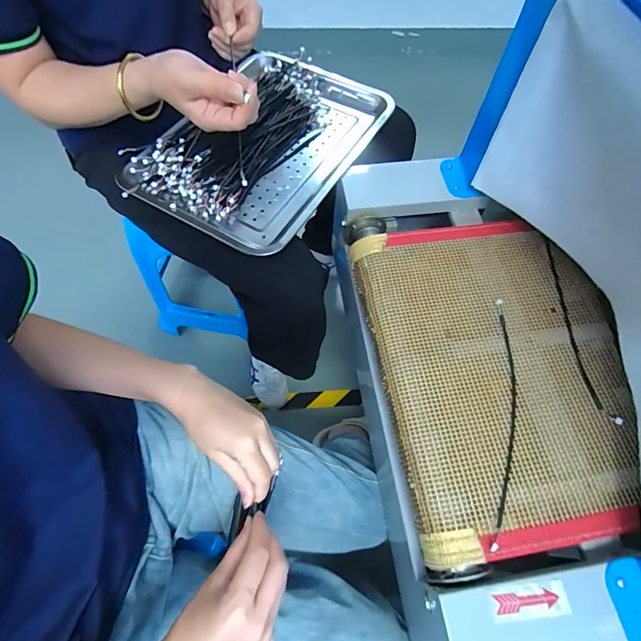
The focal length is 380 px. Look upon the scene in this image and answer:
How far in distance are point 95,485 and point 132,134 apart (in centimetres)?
48.9

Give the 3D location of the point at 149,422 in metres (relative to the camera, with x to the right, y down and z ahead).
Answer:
(-0.202, 0.120, 0.443)

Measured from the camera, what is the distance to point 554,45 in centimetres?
37.5

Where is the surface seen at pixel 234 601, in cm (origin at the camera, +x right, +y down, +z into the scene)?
(-6.0, 19.7, 26.4)

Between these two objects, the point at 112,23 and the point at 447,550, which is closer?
the point at 447,550

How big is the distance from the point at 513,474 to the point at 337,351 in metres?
0.713

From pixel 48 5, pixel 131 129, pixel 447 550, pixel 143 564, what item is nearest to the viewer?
pixel 447 550

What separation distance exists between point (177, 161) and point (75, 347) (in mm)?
322

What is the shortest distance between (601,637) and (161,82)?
0.670 metres

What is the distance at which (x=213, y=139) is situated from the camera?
0.562 meters

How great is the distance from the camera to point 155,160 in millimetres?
552

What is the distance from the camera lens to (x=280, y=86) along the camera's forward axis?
0.627 m

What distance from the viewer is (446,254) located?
51.1 centimetres

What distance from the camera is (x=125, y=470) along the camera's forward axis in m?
0.383

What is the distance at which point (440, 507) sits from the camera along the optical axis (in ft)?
1.250

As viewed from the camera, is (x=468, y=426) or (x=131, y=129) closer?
(x=468, y=426)

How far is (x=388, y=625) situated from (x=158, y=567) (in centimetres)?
28.0

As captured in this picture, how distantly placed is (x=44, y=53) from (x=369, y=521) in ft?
2.428

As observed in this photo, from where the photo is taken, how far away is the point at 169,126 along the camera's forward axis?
1.851ft

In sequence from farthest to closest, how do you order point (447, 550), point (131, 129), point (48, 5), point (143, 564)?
point (131, 129), point (48, 5), point (143, 564), point (447, 550)

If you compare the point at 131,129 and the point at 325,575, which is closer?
the point at 325,575

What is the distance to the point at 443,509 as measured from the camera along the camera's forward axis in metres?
0.380

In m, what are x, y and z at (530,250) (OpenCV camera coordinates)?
(0.289, -0.096, 0.518)
